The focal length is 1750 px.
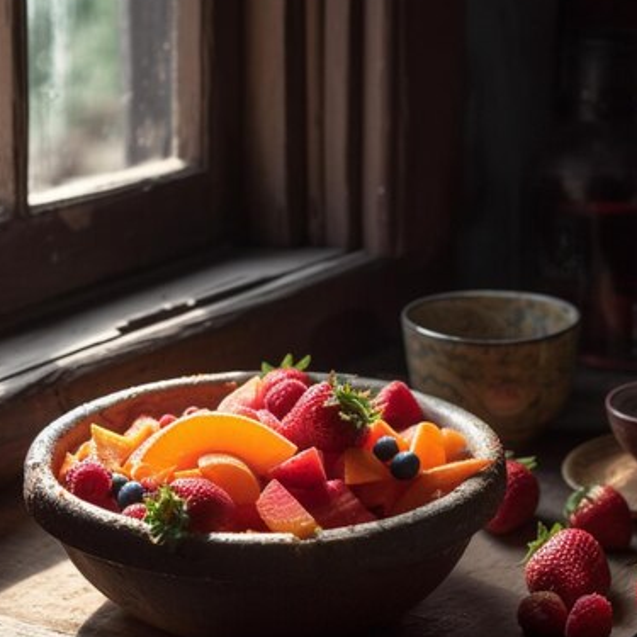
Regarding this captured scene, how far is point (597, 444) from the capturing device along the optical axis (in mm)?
1536

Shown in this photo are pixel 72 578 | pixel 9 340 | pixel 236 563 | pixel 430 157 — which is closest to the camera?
pixel 236 563

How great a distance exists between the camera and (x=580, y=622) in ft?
3.85

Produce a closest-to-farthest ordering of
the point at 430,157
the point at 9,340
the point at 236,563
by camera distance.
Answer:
the point at 236,563 < the point at 9,340 < the point at 430,157

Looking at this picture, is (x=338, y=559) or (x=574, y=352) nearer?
(x=338, y=559)

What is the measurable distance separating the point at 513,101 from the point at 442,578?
948 mm

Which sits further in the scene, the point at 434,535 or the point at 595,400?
the point at 595,400

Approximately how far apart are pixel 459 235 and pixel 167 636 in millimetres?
897

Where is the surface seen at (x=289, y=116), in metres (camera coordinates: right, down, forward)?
(-0.03, -0.21, 1.80)

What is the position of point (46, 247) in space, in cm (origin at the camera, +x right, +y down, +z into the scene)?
(-25, -6, 158)

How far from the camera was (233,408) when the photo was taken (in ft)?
4.18

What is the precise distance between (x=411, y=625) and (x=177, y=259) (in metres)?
0.65

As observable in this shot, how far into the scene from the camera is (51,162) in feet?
5.33

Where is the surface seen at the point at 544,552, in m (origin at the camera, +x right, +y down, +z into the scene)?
(0.16, 0.17, 1.25)

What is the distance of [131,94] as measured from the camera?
1721mm

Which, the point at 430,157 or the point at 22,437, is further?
the point at 430,157

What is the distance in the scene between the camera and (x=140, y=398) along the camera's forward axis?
1.30 metres

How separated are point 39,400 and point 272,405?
24 cm

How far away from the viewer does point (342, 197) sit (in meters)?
1.82

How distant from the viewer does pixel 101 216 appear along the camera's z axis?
5.37 feet

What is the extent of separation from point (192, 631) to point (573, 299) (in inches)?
32.5

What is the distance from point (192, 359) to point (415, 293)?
1.28 ft

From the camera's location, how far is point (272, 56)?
1.78m
